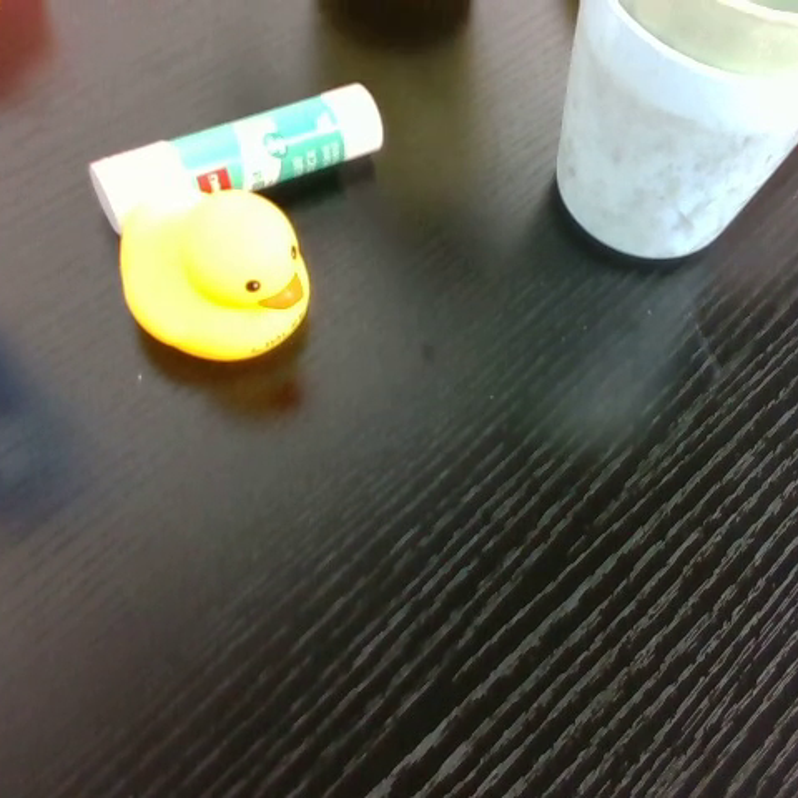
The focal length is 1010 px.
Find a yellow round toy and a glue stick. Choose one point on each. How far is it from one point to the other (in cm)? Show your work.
Yellow round toy: pixel (213, 270), depth ~ 24.7 cm
Glue stick: pixel (280, 145), depth ~ 29.3 cm
Gap in the image plane ~ 4.3 cm
Depth gap = 29.3 - 24.7 = 4.6 cm
Straight-line distance = sqrt(gap in the image plane**2 + depth gap**2) = sqrt(4.3**2 + 4.6**2) = 6.3 cm
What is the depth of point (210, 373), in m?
0.273
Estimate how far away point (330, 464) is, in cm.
26.5
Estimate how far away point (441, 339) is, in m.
0.291
